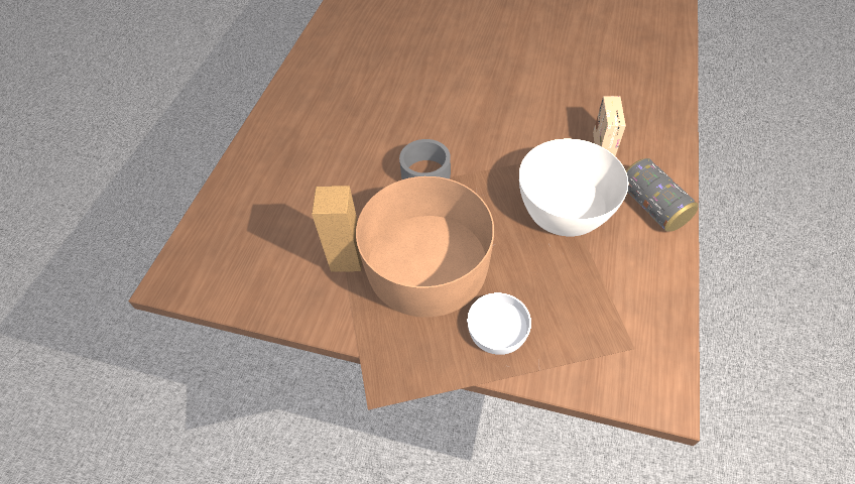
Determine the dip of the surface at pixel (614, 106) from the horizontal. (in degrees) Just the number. 0
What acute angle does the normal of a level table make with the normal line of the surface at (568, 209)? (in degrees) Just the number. 0
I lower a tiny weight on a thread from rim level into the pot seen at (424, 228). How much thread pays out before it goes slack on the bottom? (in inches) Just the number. 3.8
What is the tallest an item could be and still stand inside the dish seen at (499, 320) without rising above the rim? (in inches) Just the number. 0.7
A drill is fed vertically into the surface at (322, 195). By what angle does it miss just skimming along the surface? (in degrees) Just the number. 90
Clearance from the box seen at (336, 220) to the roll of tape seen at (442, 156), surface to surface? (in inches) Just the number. 5.7
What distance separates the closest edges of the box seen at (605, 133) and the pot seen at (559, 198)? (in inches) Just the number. 1.5
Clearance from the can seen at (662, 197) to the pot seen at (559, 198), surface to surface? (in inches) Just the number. 0.7
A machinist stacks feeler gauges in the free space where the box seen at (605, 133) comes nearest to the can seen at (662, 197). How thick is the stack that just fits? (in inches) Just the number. 2.2
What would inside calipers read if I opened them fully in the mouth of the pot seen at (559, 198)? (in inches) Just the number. 6.9
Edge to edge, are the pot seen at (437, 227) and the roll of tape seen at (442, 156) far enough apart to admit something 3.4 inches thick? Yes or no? No.
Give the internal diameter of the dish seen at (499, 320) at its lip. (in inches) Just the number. 3.6
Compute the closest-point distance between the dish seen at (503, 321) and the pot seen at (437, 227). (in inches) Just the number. 0.5
